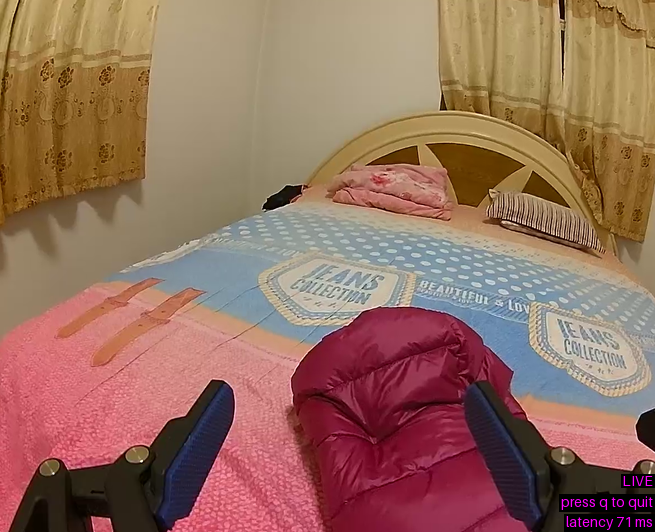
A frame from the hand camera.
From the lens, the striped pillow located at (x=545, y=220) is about 4.4 ft away.
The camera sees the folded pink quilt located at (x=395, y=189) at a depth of 4.8 ft.
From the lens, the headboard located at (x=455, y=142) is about 5.5 ft away.
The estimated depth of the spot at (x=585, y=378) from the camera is 1.5 ft.
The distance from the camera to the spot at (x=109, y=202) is 4.3 ft.
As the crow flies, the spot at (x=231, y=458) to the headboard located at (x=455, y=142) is 6.0 ft.
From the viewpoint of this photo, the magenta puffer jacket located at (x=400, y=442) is 0.8 ft away.
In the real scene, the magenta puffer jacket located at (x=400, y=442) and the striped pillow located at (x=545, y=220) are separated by 4.9 ft, point to point.
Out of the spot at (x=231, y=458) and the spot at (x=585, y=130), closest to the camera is the spot at (x=231, y=458).
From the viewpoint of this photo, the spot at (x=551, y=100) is 4.6 ft away.
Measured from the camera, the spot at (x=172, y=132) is 5.1 ft away.
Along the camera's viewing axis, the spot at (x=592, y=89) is 4.1 ft out.
